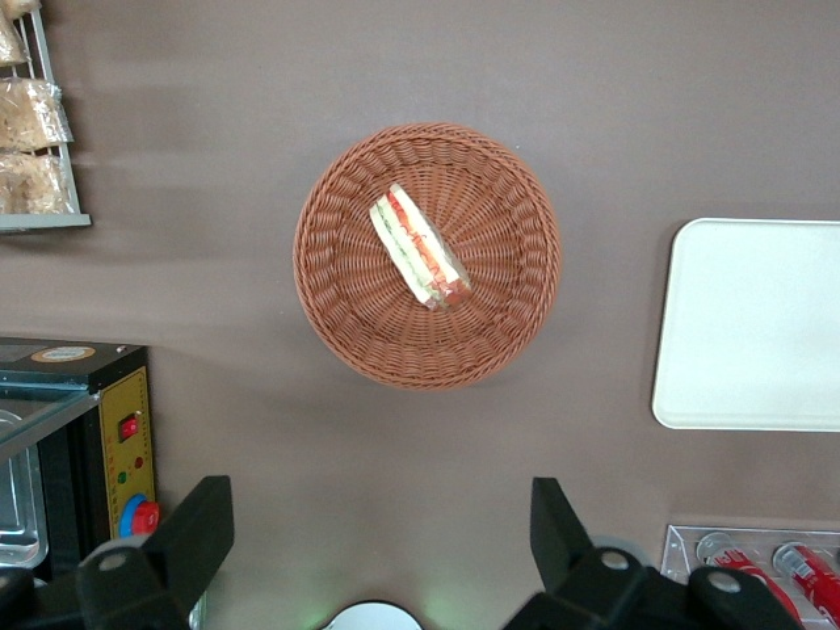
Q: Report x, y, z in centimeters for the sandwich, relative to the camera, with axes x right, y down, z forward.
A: [-0.6, -7.3, 50.9]
